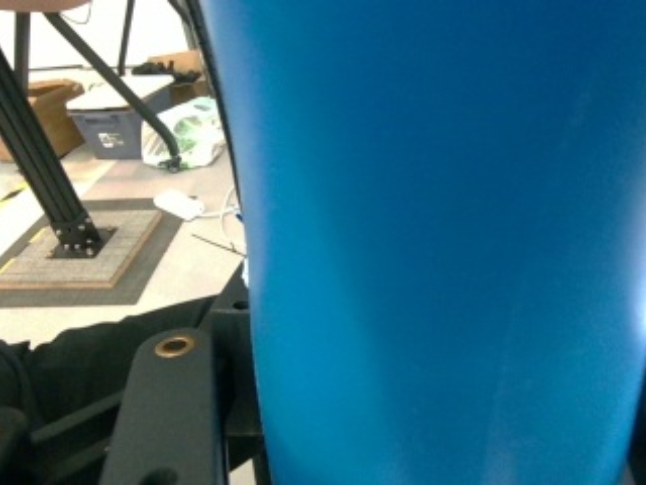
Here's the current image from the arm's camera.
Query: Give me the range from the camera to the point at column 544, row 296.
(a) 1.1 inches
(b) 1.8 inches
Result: (b) 1.8 inches
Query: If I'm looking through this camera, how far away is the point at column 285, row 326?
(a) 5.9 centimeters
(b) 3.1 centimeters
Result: (a) 5.9 centimeters
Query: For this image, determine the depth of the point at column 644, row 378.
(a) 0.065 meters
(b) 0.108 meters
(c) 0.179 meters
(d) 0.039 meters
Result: (a) 0.065 meters
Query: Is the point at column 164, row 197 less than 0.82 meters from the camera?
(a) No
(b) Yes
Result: (a) No
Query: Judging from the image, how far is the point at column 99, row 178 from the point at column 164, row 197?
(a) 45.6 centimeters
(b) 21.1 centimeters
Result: (a) 45.6 centimeters
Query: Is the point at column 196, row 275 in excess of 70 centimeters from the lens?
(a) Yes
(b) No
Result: (a) Yes
